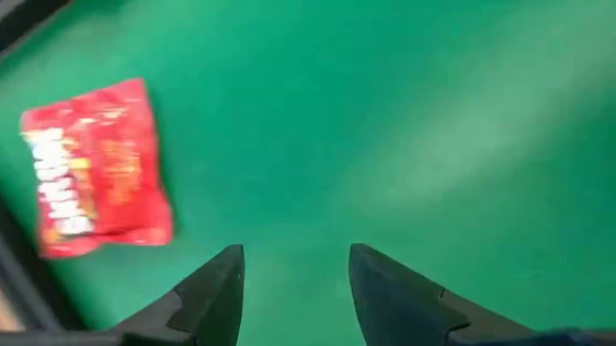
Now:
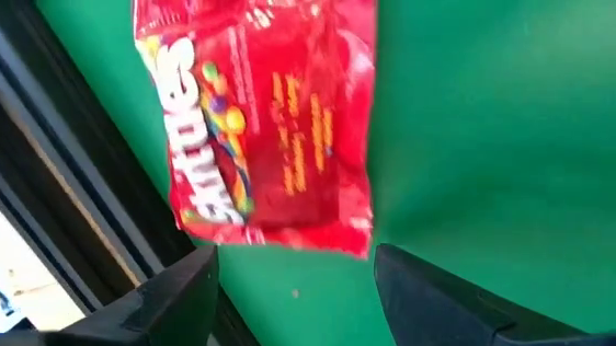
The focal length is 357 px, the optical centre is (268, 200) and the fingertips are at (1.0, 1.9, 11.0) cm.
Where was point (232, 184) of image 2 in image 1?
[84, 198]
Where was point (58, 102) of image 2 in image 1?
out of view
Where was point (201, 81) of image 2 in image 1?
[64, 145]
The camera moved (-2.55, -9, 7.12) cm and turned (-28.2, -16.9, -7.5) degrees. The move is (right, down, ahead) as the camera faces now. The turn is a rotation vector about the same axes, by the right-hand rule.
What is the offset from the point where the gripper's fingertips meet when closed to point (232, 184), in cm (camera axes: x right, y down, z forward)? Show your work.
Same point in image 1: (84, 198)
Lens distortion: small
Without the rotation = (84, 198) rotated by (28.2, 16.9, 7.5) degrees = (202, -4)
Parallax in y = -4 - 184 = -188 px
Pixels from centre = -4 - 200 = -204 px
Depth = (focal length * move down - pixels from centre * move ahead) / parallax = (357 * (-9) - (-204) * 7.12) / (-188) = (-3213 - (-1452.48)) / (-188) = -1760.52 / (-188) = 9.4 cm
Right of the camera = (x - centre x) * depth / focal length = (232 - 268) * 9.4 / 357 = -0.9 cm
Down from the camera = (y - centre y) * depth / focal length = (184 - 200) * 9.4 / 357 = -0.4 cm
Offset = (right, down, depth) - fingertips = (-0.9, -0.4, 9.4) - (1.0, 1.9, 11.0) = (-1.9, -2.3, -1.6) cm
If I closed now, would that point be between the fingertips? no
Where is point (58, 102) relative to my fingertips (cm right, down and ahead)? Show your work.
Same point in image 1: out of view, so can't triangulate
Depth by eye: about 12.0 cm
Right of the camera = (x - centre x) * depth / focal length = (58 - 268) * 12.0 / 357 = -7.1 cm
Down from the camera = (y - centre y) * depth / focal length = (102 - 200) * 12.0 / 357 = -3.3 cm
Offset = (right, down, depth) - fingertips = (-7.1, -3.3, 12.0) - (1.0, 1.9, 11.0) = (-8.1, -5.2, 1.0) cm
If I closed now, would that point be between the fingertips? no
